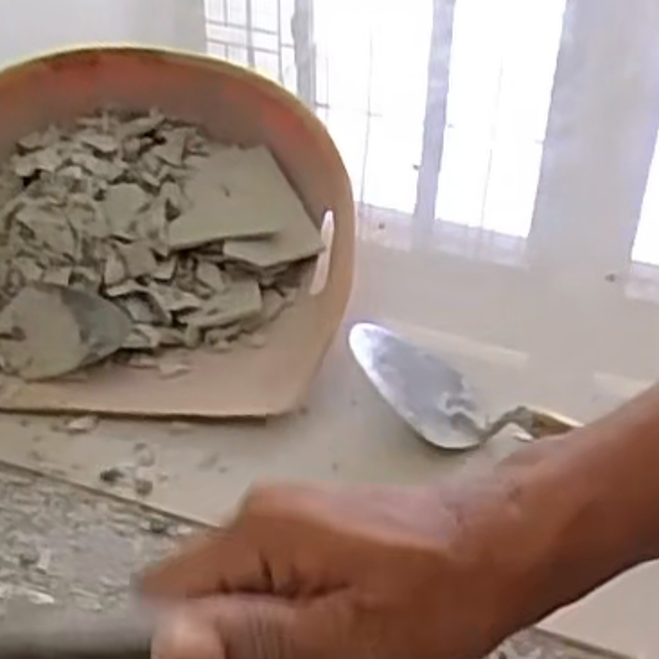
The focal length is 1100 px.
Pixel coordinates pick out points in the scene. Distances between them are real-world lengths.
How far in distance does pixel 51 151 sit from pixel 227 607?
0.826m

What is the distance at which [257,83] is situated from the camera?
3.469 feet

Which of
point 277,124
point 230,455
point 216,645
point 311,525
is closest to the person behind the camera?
point 216,645

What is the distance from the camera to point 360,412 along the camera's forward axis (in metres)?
0.935

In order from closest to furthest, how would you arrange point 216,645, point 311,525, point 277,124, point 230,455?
point 216,645
point 311,525
point 230,455
point 277,124

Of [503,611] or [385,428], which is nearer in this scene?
[503,611]

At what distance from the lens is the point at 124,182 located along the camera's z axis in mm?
1048

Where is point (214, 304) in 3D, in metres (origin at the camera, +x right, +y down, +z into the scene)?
(-0.105, -0.023, 1.007)

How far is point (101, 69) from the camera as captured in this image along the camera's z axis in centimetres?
109.3

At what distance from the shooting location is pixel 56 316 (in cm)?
94.2

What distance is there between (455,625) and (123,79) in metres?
0.864

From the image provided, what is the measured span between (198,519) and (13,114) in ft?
1.648

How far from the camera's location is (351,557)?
33.1 cm

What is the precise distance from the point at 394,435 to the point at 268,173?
0.324 m

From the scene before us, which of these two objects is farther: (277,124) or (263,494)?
(277,124)

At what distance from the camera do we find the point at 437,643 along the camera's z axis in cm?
33.7

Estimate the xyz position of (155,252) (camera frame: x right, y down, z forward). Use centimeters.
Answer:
(-16.0, -7.1, 101.3)

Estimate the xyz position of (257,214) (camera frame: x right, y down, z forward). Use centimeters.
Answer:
(-6.8, -10.9, 104.9)

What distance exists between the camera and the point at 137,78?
43.12 inches

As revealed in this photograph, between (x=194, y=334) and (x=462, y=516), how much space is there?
0.663 metres

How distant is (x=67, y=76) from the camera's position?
3.614 ft

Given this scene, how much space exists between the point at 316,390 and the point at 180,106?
350 mm

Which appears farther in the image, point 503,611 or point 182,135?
point 182,135
